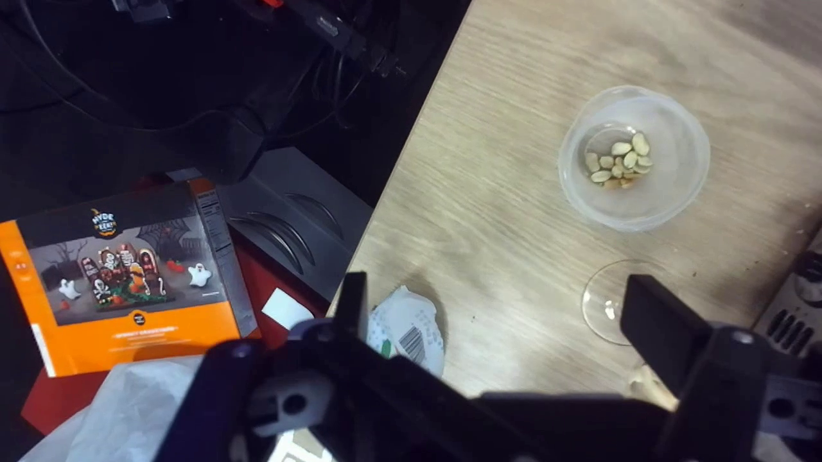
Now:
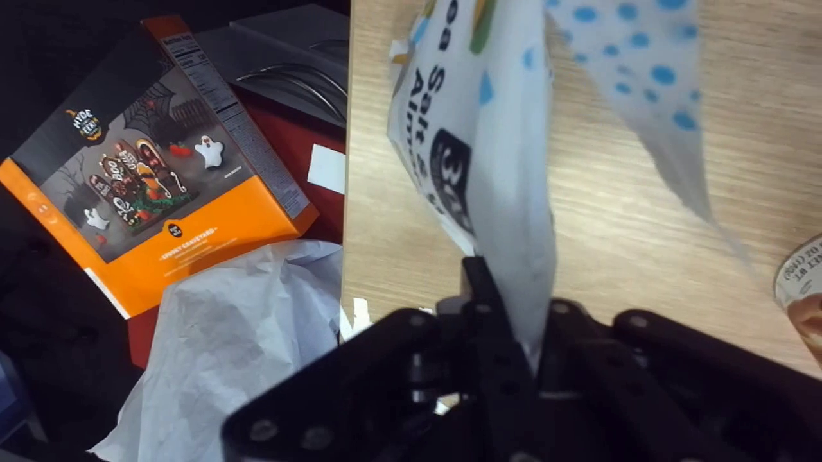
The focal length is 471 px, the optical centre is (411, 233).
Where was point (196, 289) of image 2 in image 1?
[144, 374]
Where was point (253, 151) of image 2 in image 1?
[231, 282]
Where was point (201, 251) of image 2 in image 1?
[154, 341]
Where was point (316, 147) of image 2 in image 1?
[277, 290]
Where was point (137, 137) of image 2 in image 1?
[143, 246]
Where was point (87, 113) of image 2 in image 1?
[109, 216]
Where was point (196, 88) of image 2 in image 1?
[208, 232]
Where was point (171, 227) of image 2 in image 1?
[137, 315]
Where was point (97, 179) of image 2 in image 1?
[89, 262]
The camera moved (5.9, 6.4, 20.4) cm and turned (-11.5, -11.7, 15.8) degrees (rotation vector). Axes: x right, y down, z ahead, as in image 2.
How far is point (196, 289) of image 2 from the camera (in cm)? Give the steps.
In image 1: (144, 374)
Lens distortion: small
Without the rotation = (144, 374) rotated by (11.5, 11.7, -15.8) degrees = (297, 316)
Disparity in x = 297 - 196 = 101 px
Pixels from centre = 297 - 411 = -114 px
Depth = (focal length * move right - pixels from centre * move ahead) / disparity = (471 * 5.9 - (-114) * 20.4) / 101 = (2778.9 - (-2325.6)) / 101 = 5104.5 / 101 = 50.5 cm
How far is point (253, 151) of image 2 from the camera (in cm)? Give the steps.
In image 1: (231, 282)
Lens distortion: small
Without the rotation = (231, 282) rotated by (11.5, 11.7, -15.8) degrees = (341, 220)
Disparity in x = 341 - 253 = 88 px
Pixels from centre = 341 - 411 = -70 px
Depth = (focal length * move right - pixels from centre * move ahead) / disparity = (471 * 5.9 - (-70) * 20.4) / 88 = (2778.9 - (-1428)) / 88 = 4206.9 / 88 = 47.8 cm
